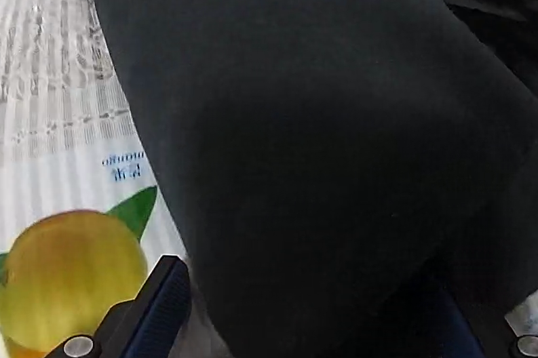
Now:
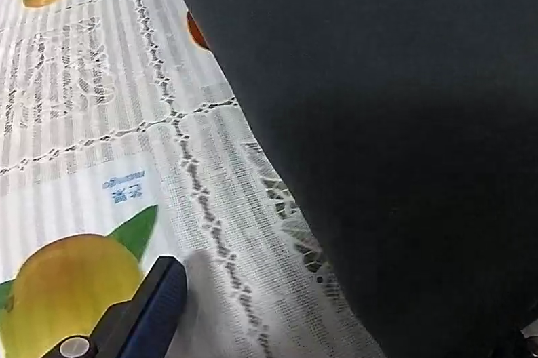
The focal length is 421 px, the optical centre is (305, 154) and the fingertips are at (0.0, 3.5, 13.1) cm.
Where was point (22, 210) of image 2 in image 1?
[17, 183]
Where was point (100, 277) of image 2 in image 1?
[98, 254]
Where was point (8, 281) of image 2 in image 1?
[2, 253]
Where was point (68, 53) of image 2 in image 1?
[67, 28]
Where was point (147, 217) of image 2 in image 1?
[147, 197]
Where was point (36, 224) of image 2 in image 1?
[32, 197]
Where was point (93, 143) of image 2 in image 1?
[91, 120]
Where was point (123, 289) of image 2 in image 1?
[123, 268]
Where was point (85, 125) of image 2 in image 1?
[84, 101]
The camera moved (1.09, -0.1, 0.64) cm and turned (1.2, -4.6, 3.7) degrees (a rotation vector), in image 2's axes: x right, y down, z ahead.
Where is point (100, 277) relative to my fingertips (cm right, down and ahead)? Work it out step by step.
Match in image 1: (98, 254)
Lens distortion: too large to triangulate
Estimated depth: about 11.8 cm
Right of the camera: about -6.5 cm
Down from the camera: about 3.9 cm
From the fingertips = (right, down, depth) - fingertips = (-6.5, 3.9, 11.8) - (0.0, 3.5, 13.1) = (-6.5, 0.4, -1.3) cm
Between the fingers? no
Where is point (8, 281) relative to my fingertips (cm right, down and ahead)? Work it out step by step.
Match in image 1: (2, 253)
Lens distortion: too large to triangulate
Estimated depth: about 11.1 cm
Right of the camera: about -10.0 cm
Down from the camera: about 4.3 cm
From the fingertips = (right, down, depth) - fingertips = (-10.0, 4.3, 11.1) - (0.0, 3.5, 13.1) = (-10.0, 0.8, -2.0) cm
Between the fingers? no
